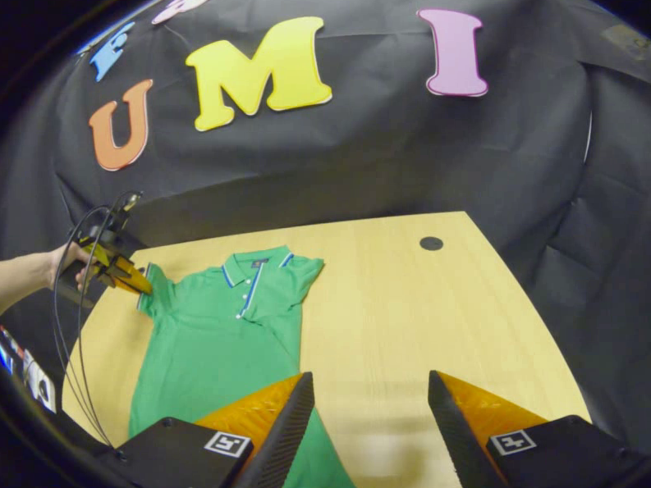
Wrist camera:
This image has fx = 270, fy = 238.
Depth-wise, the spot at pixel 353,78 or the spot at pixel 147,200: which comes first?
the spot at pixel 353,78

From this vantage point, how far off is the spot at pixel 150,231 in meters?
0.743 m

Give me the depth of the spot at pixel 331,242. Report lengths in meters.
0.626 m

